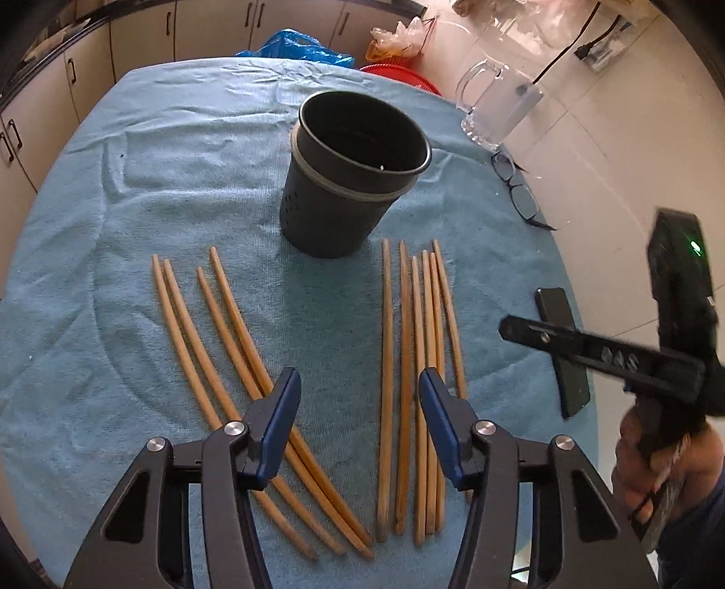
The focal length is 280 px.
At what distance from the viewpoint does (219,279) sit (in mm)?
173

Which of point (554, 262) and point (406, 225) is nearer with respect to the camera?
point (406, 225)

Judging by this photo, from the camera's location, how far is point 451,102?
0.422 meters

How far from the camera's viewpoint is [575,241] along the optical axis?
1.388ft

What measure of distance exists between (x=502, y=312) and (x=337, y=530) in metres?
0.243

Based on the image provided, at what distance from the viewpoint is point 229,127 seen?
0.227 meters

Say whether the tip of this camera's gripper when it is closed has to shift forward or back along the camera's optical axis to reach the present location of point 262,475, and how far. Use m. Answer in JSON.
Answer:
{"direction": "back", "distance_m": 0.068}

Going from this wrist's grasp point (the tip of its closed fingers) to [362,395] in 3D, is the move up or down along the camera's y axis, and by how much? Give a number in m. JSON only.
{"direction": "down", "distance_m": 0.029}

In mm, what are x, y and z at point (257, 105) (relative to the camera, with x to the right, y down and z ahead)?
(-122, -232, 252)

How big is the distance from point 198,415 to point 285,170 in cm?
21.2

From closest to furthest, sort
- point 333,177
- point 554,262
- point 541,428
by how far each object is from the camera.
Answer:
point 333,177 < point 541,428 < point 554,262

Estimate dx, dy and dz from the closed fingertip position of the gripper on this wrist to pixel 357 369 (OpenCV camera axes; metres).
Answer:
(-0.002, 0.011, 0.058)

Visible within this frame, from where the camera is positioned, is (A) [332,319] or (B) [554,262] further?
(B) [554,262]

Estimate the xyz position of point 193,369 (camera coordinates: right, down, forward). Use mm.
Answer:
(-104, 42, 147)

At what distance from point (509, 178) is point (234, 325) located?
409mm

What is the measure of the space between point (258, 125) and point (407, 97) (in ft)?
0.893

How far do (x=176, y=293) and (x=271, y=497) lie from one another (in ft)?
0.482

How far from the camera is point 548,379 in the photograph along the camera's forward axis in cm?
25.0

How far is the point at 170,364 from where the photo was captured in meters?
0.146

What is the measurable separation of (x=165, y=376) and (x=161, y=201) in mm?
142

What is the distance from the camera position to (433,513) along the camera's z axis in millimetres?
156

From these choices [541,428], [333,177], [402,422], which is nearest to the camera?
[333,177]

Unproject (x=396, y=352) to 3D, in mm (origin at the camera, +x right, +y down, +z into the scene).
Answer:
(26, 37, 202)

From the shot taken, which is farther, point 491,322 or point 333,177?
point 491,322

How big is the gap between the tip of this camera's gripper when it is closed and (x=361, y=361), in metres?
0.062

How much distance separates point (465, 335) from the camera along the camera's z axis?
231mm

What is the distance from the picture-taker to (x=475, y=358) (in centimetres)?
22.6
